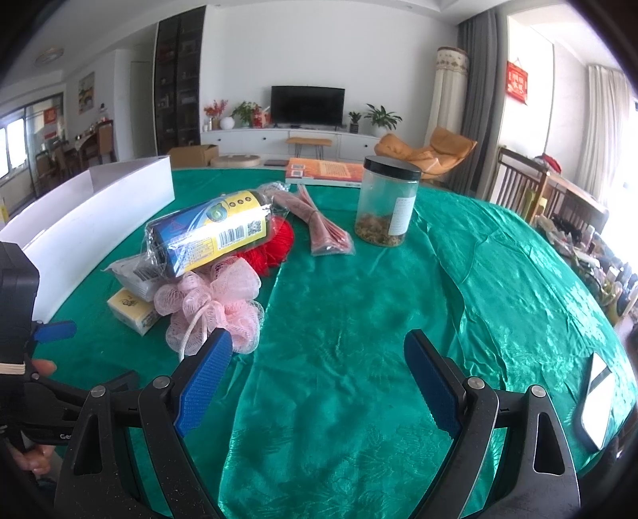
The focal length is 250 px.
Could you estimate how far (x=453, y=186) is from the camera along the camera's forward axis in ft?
7.69

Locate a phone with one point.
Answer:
[596, 399]

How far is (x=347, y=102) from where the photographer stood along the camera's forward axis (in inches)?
94.60

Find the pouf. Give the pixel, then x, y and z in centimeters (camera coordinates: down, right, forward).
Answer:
(215, 304), at (3.1, -7.7, 17.6)

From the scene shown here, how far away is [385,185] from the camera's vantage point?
30.4 cm

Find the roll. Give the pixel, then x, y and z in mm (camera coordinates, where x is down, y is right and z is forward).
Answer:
[207, 232], at (-25, -86, 182)

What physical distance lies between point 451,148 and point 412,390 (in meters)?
2.34

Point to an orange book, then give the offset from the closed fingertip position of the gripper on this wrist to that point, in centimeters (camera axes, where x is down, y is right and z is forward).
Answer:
[327,172], offset (-25.8, 2.7, 43.8)

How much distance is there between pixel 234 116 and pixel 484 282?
3176mm

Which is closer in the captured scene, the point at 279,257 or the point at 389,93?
the point at 279,257

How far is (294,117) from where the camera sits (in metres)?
2.55

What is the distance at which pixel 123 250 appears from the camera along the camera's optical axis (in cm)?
30.1

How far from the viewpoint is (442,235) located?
15.63 inches

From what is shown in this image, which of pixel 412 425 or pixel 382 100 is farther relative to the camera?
pixel 382 100

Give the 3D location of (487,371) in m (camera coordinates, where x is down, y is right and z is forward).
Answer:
(0.104, 0.166, 0.179)

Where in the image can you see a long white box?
(92,208)

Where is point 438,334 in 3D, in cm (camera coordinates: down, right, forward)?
(7.2, 12.5, 22.2)

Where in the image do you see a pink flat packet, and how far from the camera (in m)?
[319,224], 0.333 m

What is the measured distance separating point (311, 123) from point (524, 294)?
2883 millimetres

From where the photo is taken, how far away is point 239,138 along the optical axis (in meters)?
2.60

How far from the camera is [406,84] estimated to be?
85.41 inches

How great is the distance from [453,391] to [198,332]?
0.17m

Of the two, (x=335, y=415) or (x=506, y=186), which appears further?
(x=506, y=186)
